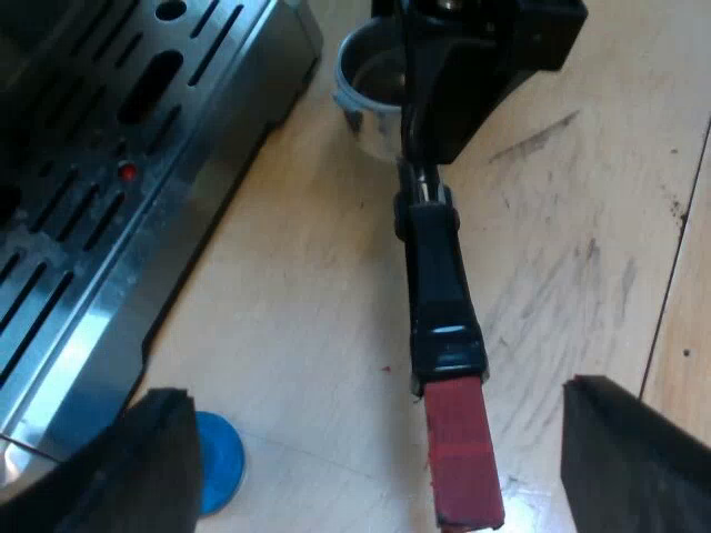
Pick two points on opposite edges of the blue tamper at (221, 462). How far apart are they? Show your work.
Real size ≈ 4.2 cm
Edge pixels: (220, 416), (223, 507)
Size in the image = sqrt((223 - 220)^2 + (507 - 416)^2) = 91 px
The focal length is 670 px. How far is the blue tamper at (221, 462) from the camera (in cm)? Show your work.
Distance from the camera = focal length * real size / size in the image = 670 * 4.2 / 91 = 30.9 cm
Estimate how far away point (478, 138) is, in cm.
41.2
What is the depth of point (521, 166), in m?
0.401
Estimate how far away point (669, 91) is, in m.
0.419
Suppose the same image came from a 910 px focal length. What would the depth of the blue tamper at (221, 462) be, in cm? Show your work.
Distance from the camera = focal length * real size / size in the image = 910 * 4.2 / 91 = 42.0 cm
